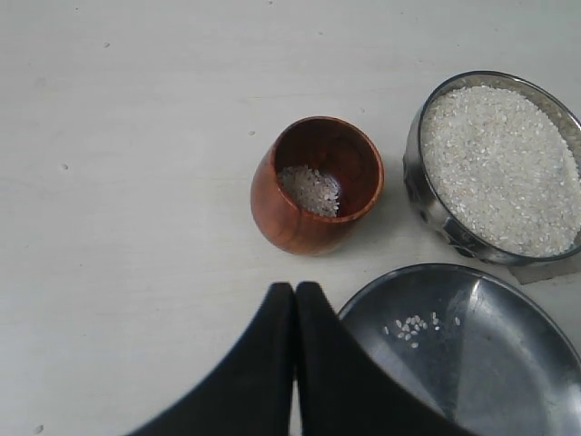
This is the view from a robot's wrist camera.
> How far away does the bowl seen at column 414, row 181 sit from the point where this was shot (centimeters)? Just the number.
28.9
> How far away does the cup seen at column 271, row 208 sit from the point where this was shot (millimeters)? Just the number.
247
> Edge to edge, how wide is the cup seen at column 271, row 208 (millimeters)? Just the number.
85
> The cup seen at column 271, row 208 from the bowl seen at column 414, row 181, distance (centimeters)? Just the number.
10.1
